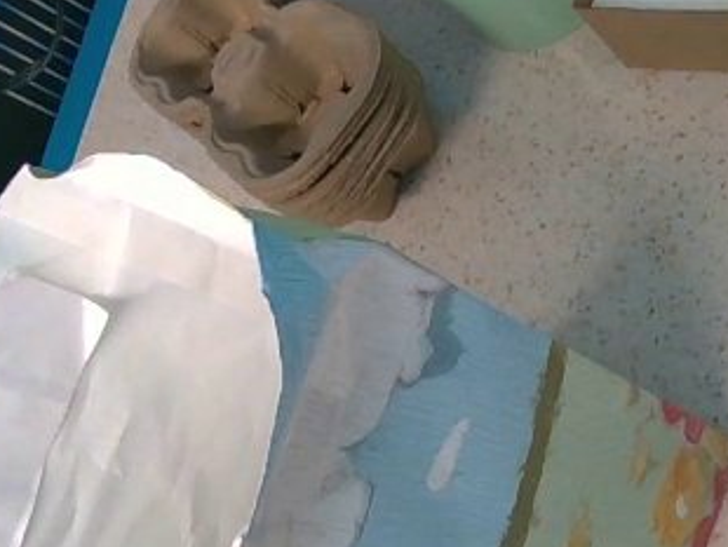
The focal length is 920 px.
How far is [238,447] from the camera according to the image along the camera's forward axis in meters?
0.345

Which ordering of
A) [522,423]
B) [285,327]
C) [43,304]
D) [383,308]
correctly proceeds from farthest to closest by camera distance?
[43,304] → [522,423] → [383,308] → [285,327]

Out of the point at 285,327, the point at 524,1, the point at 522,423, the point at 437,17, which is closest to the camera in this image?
the point at 285,327

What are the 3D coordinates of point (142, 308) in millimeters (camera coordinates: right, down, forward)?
(-76, 12, 309)

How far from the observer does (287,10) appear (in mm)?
516

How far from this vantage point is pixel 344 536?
0.222 metres

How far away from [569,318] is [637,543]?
14.6 cm

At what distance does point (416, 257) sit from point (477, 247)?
0.131ft

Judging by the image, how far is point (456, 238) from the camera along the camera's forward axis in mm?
503

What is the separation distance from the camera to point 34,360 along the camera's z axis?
0.289 m

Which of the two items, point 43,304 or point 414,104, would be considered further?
point 414,104

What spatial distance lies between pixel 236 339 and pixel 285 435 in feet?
0.521

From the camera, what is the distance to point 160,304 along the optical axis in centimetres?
31.2

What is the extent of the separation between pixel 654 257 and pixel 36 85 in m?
0.660

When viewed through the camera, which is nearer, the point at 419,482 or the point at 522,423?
the point at 419,482

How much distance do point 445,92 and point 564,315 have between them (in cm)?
16.9

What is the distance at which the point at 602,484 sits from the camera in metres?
0.294

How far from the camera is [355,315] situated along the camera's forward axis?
215 mm

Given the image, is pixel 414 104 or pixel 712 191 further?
pixel 414 104

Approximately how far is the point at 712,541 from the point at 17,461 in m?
0.266

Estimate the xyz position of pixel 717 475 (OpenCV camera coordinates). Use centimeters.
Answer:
(13.6, 7.8, 35.6)

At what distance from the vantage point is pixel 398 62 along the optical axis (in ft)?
1.566

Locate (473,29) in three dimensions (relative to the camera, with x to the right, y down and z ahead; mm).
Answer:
(60, -136, 532)
